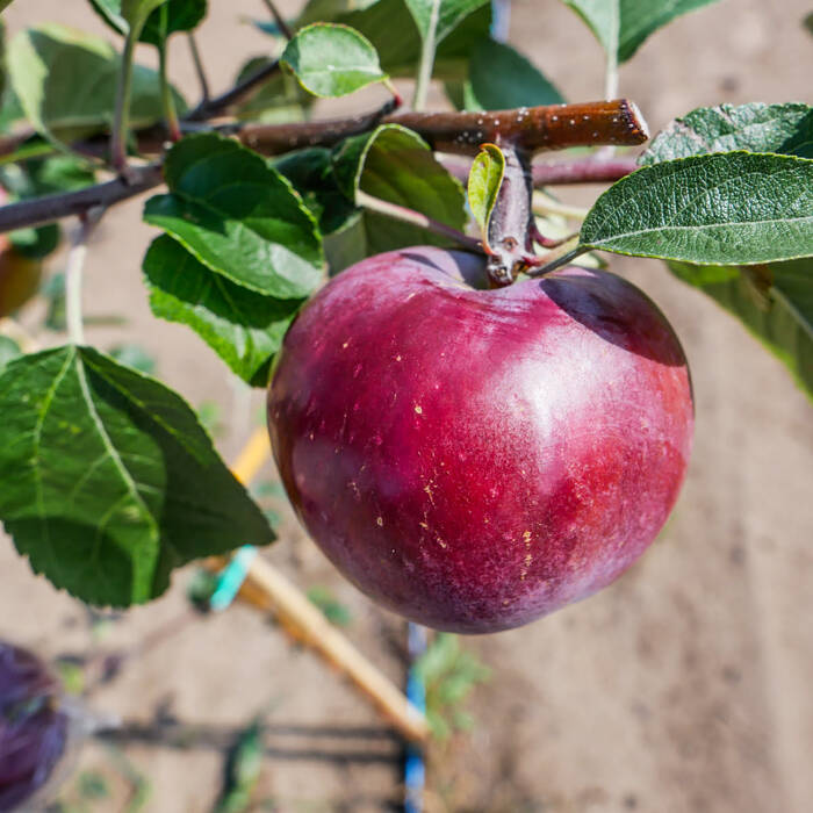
1. Hey, how wide's the thin twig located at (561,170)? Tell me briefly.
5 millimeters, roughly.
2. Which of the two, the blue tape on stake located at (232,578) or the green leaf located at (239,216), is further from the camera? Tell me briefly.
The blue tape on stake.
3. Edge to edge, how wide is the tree branch located at (474,130)? Tell me briefly.
Something like 8 millimeters.
